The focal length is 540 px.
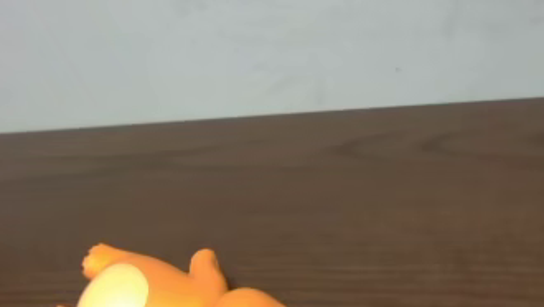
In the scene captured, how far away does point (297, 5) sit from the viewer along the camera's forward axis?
569 mm

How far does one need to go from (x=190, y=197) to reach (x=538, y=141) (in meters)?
0.33

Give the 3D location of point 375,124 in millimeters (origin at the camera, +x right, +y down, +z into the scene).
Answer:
(111, -31, 567)

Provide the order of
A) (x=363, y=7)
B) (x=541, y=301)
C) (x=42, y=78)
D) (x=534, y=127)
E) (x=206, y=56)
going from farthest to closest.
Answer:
(x=42, y=78)
(x=206, y=56)
(x=363, y=7)
(x=534, y=127)
(x=541, y=301)

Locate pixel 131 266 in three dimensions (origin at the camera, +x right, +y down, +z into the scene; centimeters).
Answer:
(-7.4, 6.1, 29.6)

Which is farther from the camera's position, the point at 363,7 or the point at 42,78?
the point at 42,78

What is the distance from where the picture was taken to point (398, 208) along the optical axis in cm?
42.3

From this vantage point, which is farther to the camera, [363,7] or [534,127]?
[363,7]

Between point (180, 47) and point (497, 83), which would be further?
point (180, 47)

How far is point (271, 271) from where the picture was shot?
1.249ft

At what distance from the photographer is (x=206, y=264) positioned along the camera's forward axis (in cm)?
31.9

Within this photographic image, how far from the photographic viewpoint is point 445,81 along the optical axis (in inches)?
22.81

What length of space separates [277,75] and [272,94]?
0.02m

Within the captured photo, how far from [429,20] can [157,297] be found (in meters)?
0.41

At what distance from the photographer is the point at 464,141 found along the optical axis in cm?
50.5

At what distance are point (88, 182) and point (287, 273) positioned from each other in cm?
26.1

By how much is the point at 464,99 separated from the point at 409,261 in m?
0.28

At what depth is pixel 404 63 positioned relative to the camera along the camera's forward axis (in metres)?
0.58

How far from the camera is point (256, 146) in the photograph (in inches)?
22.24

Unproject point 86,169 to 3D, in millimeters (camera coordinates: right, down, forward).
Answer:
(-186, 17, 577)

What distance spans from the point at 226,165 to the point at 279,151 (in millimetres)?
54

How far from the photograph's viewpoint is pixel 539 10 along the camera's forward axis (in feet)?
1.73

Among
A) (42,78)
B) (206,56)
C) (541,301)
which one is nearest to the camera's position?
(541,301)
